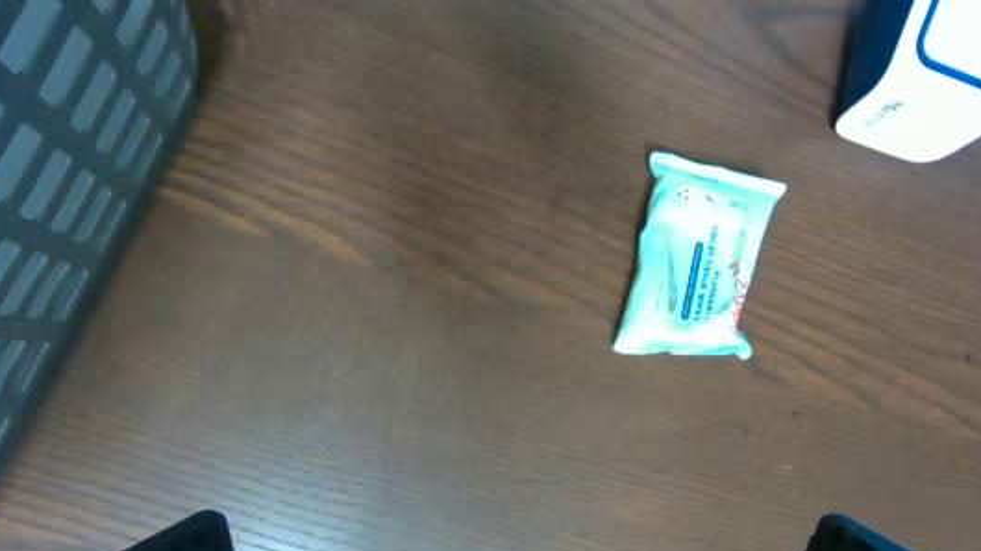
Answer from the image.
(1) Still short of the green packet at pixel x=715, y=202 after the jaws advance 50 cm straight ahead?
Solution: No
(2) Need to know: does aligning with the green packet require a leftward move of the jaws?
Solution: No
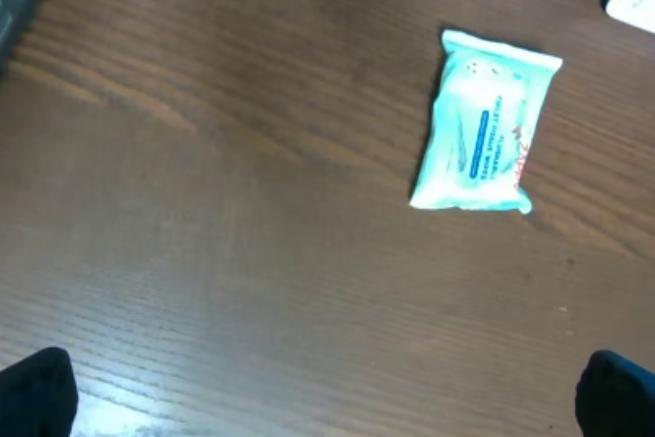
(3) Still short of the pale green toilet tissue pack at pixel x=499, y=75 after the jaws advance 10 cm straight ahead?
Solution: Yes
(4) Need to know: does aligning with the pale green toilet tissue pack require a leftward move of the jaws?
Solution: No
